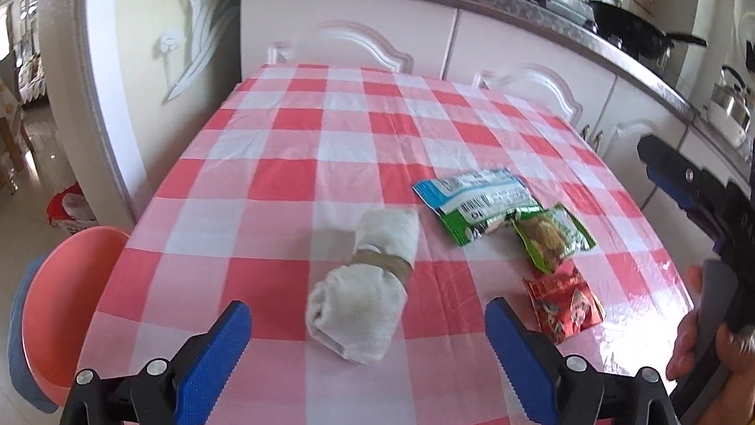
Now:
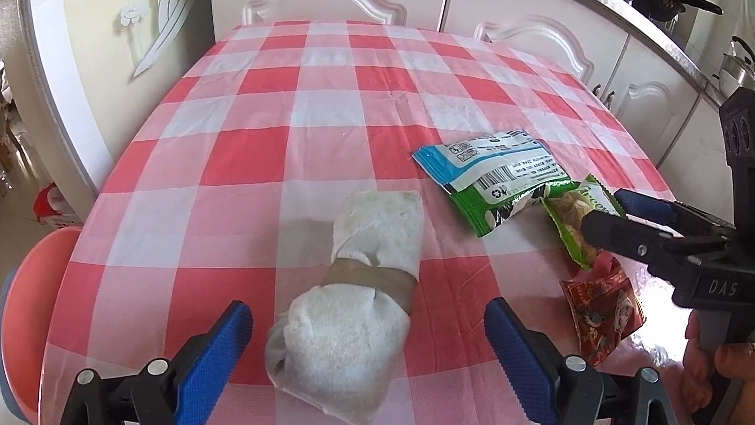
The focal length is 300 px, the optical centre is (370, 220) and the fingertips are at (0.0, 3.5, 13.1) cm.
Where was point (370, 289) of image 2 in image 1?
[380, 268]
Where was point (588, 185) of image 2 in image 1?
[554, 211]
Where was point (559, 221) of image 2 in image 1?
[526, 237]
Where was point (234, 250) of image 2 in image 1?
[276, 247]
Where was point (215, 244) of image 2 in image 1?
[261, 242]
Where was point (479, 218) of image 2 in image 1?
[460, 233]
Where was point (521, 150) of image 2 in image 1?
[499, 184]
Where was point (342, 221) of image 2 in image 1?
[361, 226]
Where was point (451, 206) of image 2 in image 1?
[440, 224]
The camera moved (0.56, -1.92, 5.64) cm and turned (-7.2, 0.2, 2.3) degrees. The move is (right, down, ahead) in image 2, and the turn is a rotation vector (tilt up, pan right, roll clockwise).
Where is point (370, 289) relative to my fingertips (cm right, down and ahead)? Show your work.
In image 1: (380, 268)
Lens distortion: small
Without the rotation = (380, 268) rotated by (7.2, -0.2, -2.3) degrees = (380, 229)
Parallax in y = 229 − 289 = -60 px
Pixels from centre = 229 − 220 = 9 px
Depth = (focal length × move down − pixels from centre × move ahead) / parallax = (300 × (-1.92) − 9 × 5.64) / (-60) = (-576 − 50.76) / (-60) = -626.76 / (-60) = 10.4 cm
Right of the camera = (x − centre x) × depth / focal length = (370 − 370) × 10.4 / 300 = 0.0 cm
Down from the camera = (y − centre y) × depth / focal length = (289 − 220) × 10.4 / 300 = 2.4 cm
From the fingertips = (right, down, depth) − fingertips = (0.0, 2.4, 10.4) − (0.0, 3.5, 13.1) = (0.0, -1.1, -2.7) cm
Would the fingertips close on that exact spot? maybe
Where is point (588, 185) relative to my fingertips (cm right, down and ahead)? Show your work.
In image 1: (554, 211)
Lens distortion: too large to triangulate
Estimated depth ≈ 17.1 cm
Right of the camera ≈ 15.5 cm
Down from the camera ≈ -2.4 cm
From the fingertips = (right, down, depth) − fingertips = (15.5, -2.4, 17.1) − (0.0, 3.5, 13.1) = (15.5, -5.9, 4.0) cm
Would the fingertips close on that exact spot? no
